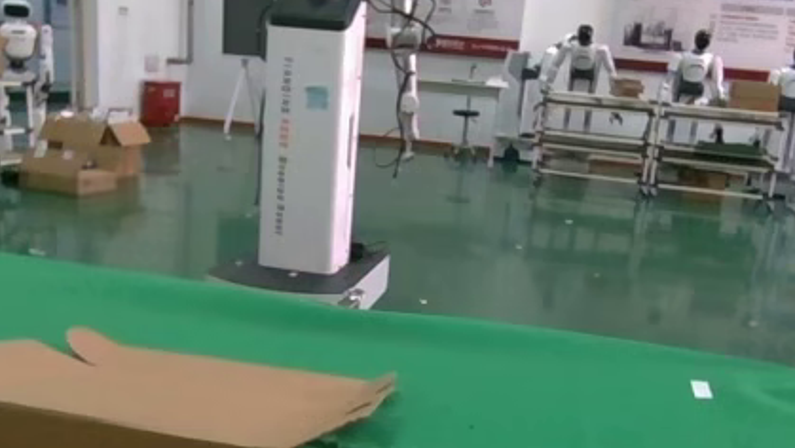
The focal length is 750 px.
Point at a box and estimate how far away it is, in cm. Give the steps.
Location: (748, 93)
Edges: (729, 94), (778, 99)
Apparent size = √((778 - 729)² + (99 - 94)²) = 49 px
Physical size ≈ 36.1 cm
Depth = focal length · physical size / apparent size = 750 · 36.1 / 49 = 552.6 cm
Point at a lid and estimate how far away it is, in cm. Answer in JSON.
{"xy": [224, 401], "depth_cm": 55.5}
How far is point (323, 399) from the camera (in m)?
0.586
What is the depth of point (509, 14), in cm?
635.5
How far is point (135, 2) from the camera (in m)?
6.546
